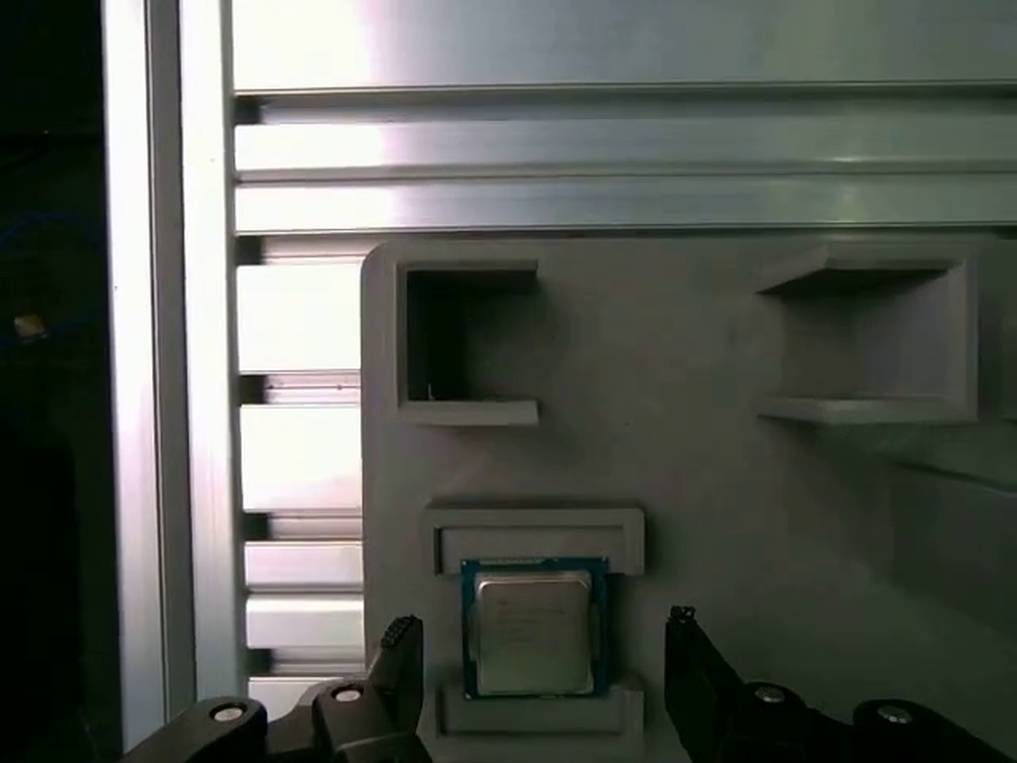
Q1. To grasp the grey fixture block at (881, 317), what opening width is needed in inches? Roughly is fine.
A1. 2

